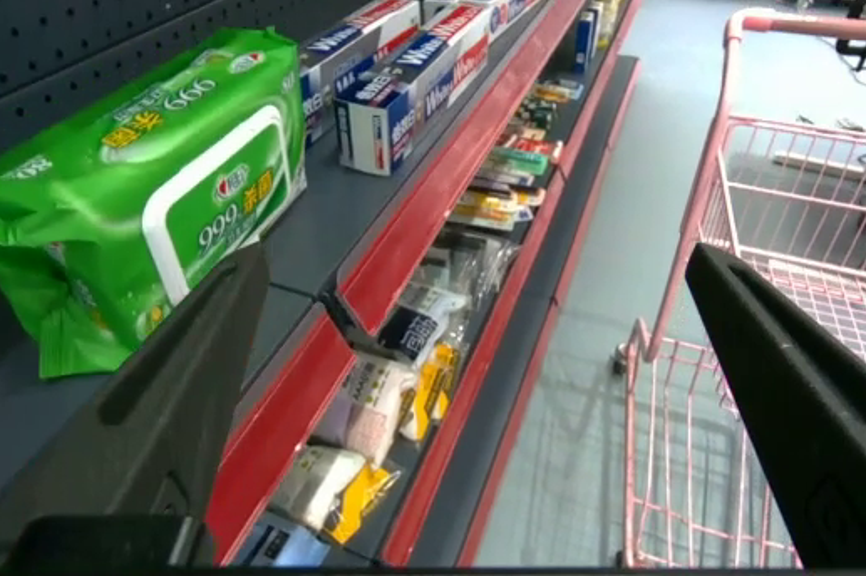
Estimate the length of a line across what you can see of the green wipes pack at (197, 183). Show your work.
True size ≈ 18.8 cm
Opposite edges: (2, 290), (303, 125)
Size in pixels = √((303 - 2)² + (290 - 125)²) = 343 px
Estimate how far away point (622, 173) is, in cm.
203.8
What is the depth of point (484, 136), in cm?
50.5
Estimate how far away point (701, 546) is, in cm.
110.6
